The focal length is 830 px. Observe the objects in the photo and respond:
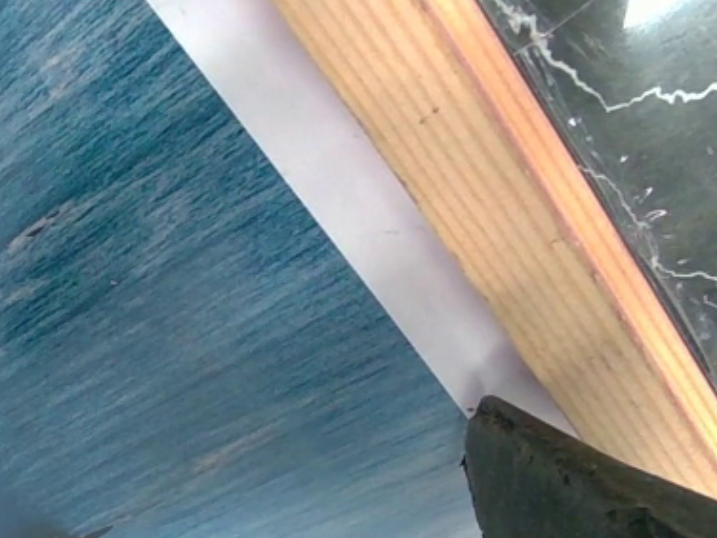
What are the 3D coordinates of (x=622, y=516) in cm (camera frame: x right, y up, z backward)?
(2.9, -2.8, -9.6)

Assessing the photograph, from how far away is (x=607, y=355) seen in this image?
0.13m

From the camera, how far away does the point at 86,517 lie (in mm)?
170

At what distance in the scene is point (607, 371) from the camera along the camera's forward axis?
131 millimetres

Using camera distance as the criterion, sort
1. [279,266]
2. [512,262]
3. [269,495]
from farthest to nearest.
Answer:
[269,495]
[279,266]
[512,262]

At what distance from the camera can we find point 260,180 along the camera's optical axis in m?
0.13

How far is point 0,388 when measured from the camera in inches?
6.03

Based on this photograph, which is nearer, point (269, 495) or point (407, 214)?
point (407, 214)

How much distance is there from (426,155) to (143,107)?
0.05 meters

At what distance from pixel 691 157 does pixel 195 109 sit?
2.99 inches

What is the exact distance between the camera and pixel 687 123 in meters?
0.13

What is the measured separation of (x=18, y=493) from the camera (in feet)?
0.55

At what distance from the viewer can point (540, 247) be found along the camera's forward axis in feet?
0.39

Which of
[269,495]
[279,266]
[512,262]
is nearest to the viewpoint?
[512,262]

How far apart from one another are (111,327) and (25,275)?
18 mm

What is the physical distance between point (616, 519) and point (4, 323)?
10.8 centimetres

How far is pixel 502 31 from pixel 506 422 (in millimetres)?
60

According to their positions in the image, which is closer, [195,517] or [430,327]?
[430,327]

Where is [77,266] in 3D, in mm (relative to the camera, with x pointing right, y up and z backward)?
(-50, 1, -140)

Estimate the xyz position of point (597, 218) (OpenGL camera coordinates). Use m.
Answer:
(0.036, 0.008, -0.134)

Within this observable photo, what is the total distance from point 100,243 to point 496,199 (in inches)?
2.63

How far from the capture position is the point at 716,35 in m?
0.13
